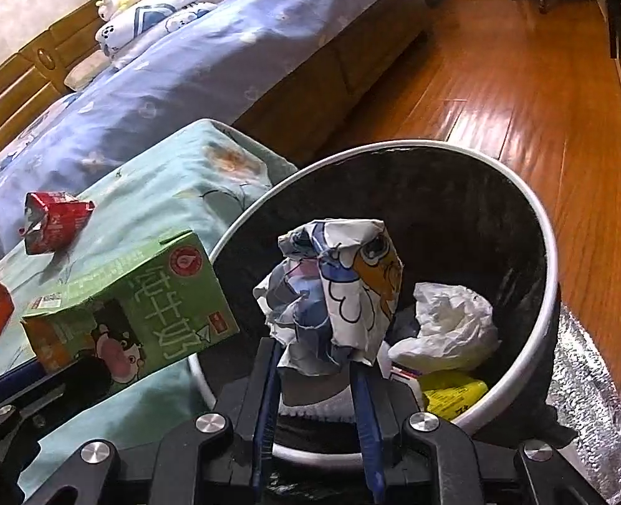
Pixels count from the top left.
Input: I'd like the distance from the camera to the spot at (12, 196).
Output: 51.6 cm
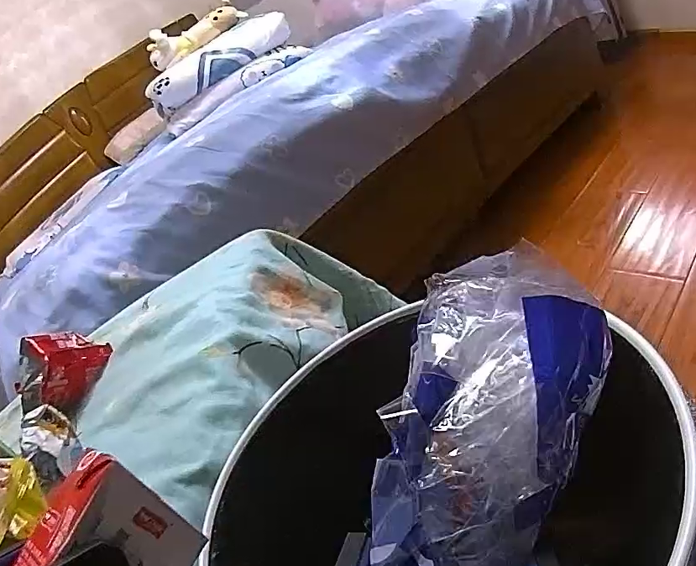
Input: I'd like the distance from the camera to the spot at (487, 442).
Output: 9.3 cm
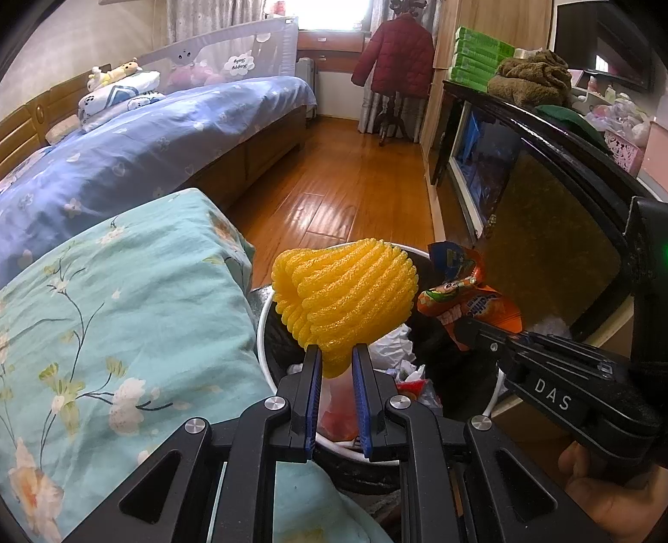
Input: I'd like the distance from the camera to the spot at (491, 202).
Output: 56.8 cm
